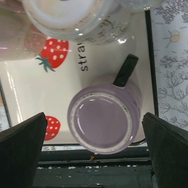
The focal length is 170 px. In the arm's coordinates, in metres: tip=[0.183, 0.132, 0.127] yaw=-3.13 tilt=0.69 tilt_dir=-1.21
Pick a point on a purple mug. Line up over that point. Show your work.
Purple mug: at (106, 118)
Going straight down, the gripper lands at: (103, 105)
Gap right in the picture ≈ 0.003 m
Gap up in the picture ≈ -0.014 m
Picture right, in the arm's axes = (cos(yaw), sin(yaw)) = (cos(-3.13), sin(-3.13)) = (-1.000, -0.012)
Picture up, in the arm's axes = (-sin(yaw), cos(yaw)) = (0.012, -1.000)
Move = gap right × picture right + gap up × picture up = 0.003 × (-1.000, -0.012) + (-0.014) × (0.012, -1.000) = (-0.003, 0.014) m
Target = tip + move = (0.183, 0.132) + (-0.003, 0.014) = (0.180, 0.146) m
Length of the move = √((-0.003)² + 0.014²) = 0.014 m
Already lined up (within 0.02 m)? 0.014 < 0.02, so yes
